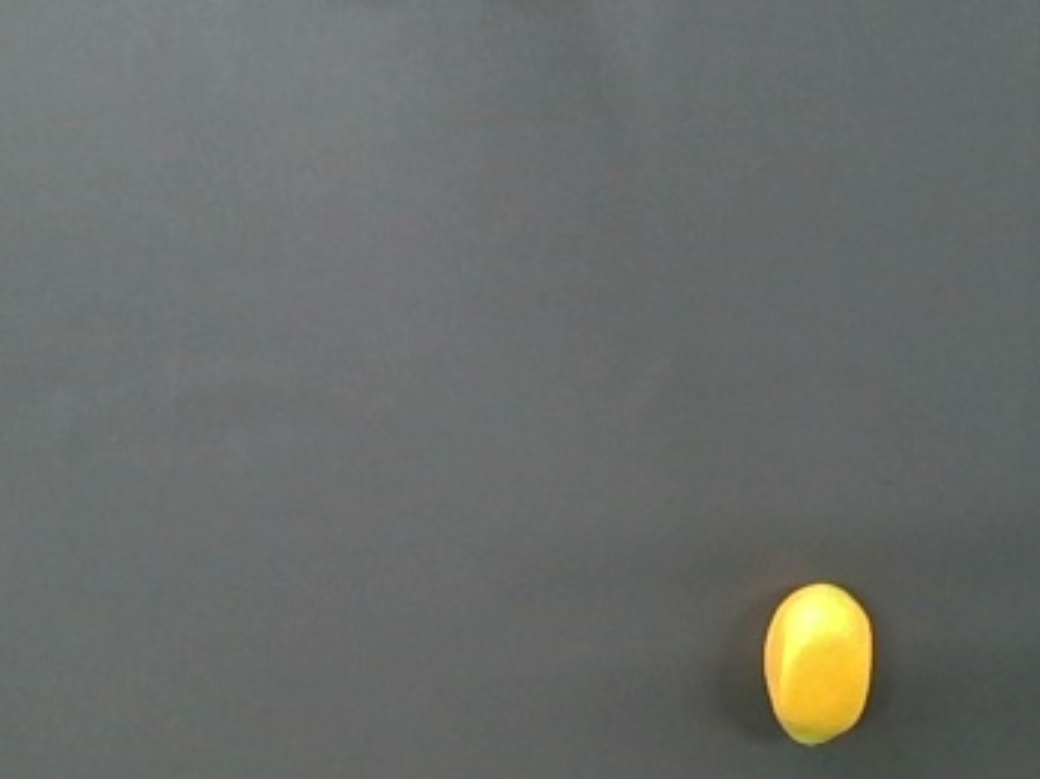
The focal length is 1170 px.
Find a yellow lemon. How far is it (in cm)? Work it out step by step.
Location: (819, 648)
Edges: (818, 585), (818, 741)
Apparent size = 741 − 585 = 156 px
Actual size ≈ 7.7 cm
Distance = focal length × actual size / apparent size = 1170 × 7.7 / 156 = 57.8 cm
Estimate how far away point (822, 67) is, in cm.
55.9
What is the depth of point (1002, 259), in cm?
57.5
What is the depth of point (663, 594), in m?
0.61
